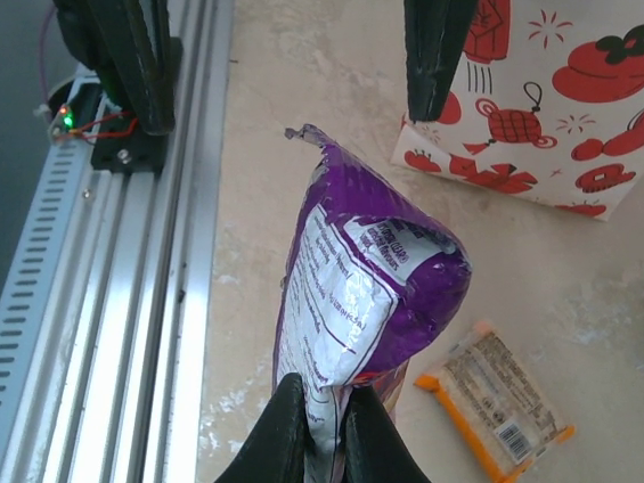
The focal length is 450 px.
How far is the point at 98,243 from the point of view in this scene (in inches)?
15.76

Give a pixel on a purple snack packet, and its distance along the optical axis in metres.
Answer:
[373, 284], 0.065 metres

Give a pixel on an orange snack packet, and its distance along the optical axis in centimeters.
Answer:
[498, 402], 31.7 centimeters

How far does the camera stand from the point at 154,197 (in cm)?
43.3

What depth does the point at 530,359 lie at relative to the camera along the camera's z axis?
34.9 cm

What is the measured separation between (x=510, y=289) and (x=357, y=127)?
0.733ft

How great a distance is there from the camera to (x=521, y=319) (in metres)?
0.366

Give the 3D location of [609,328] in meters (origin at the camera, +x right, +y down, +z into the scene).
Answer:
(0.233, 0.071, 0.362)

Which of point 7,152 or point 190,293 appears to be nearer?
point 190,293

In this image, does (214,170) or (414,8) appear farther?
(214,170)

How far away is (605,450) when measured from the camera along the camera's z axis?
31.6 centimetres

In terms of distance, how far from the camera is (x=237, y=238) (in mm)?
404

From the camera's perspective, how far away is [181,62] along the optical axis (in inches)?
20.69

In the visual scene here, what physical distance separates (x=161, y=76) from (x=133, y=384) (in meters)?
0.297

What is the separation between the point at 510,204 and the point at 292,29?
34.1cm

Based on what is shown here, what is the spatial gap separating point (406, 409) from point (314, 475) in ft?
0.894

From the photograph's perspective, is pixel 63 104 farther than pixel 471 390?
Yes

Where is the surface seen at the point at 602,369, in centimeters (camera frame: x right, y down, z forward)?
(21.7, 9.9, 34.5)

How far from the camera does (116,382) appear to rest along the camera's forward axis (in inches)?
13.37
